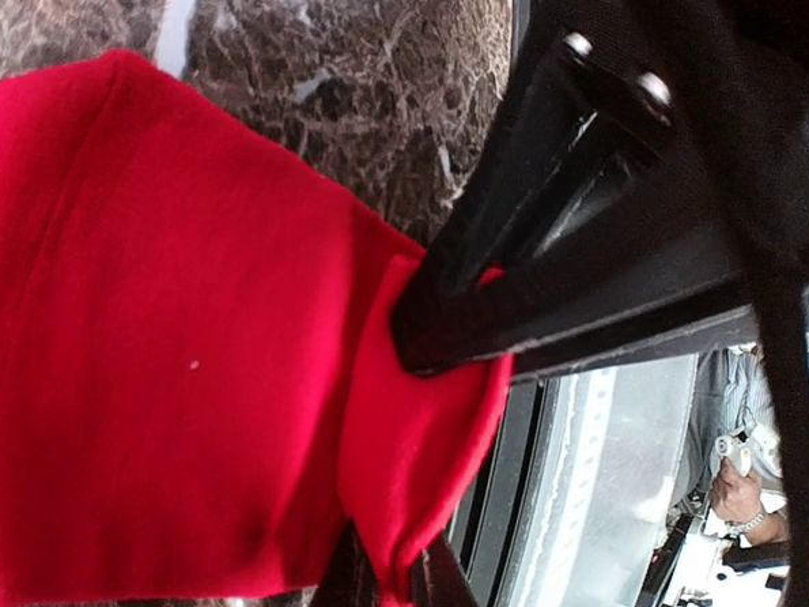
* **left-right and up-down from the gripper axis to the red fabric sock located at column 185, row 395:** left by 3.2 centimetres and up by 4.2 centimetres
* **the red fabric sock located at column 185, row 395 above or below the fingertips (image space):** above
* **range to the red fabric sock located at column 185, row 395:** 6.6 centimetres
